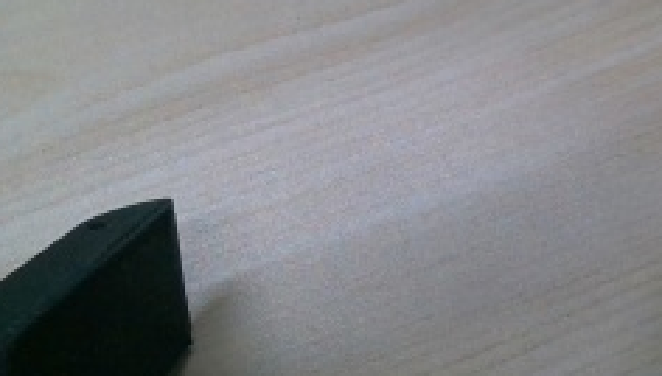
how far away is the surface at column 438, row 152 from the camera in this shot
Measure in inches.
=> 4.9
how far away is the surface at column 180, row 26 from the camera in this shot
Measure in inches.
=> 5.8
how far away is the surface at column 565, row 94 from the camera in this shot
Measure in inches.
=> 5.0
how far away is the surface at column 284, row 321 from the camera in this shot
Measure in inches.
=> 4.4
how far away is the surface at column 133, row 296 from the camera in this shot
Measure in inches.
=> 3.2
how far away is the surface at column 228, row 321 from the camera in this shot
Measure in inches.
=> 4.4
